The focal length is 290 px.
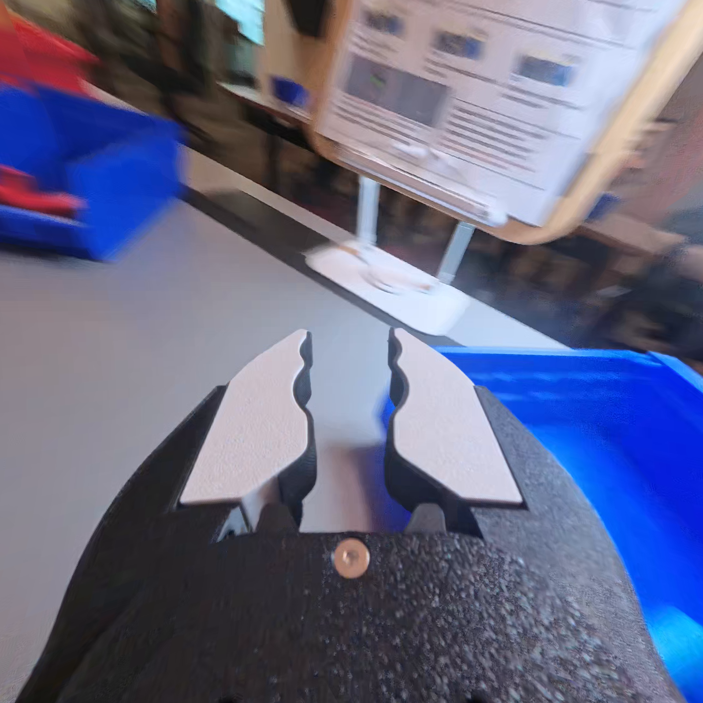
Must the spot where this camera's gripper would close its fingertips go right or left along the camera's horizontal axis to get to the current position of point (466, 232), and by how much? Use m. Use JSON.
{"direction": "right", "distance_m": 0.148}

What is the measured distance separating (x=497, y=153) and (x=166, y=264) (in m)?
0.41

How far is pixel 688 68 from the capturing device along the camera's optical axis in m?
1.76

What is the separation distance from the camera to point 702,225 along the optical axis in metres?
0.93

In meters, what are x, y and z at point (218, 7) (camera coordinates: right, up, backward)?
(-1.848, 4.794, -4.106)

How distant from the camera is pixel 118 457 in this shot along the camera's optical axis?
0.691ft

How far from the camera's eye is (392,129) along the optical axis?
339mm

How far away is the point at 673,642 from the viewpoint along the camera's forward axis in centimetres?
14.3

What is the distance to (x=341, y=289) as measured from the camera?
435 mm

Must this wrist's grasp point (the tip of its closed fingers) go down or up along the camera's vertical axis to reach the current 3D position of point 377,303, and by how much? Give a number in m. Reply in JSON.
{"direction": "up", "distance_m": 0.061}

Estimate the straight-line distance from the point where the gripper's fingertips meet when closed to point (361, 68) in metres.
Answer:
0.37

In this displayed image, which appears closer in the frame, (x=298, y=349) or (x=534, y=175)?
(x=298, y=349)

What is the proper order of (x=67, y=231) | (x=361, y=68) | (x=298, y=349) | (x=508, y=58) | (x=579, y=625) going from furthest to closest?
(x=361, y=68) > (x=67, y=231) > (x=508, y=58) > (x=298, y=349) > (x=579, y=625)

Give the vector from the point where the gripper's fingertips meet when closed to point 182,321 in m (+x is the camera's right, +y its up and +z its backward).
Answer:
(-0.182, 0.024, -0.173)

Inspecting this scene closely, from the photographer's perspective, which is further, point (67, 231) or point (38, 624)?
point (67, 231)

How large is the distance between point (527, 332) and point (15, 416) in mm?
593

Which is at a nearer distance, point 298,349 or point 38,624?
point 298,349

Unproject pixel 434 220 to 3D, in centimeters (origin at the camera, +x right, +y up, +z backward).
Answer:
(85.1, 134.3, -302.7)

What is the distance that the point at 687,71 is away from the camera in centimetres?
177.1

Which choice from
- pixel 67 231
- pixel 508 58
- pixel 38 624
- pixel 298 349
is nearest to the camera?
pixel 298 349

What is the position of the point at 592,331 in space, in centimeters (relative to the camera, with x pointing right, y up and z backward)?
(102.1, 8.3, -125.0)

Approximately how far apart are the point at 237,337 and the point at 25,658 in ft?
0.80

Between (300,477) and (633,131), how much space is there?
0.40 metres

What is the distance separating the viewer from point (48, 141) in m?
0.47

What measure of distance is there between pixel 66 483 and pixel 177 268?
0.879ft

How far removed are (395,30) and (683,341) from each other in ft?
6.62

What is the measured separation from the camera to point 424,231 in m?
2.42
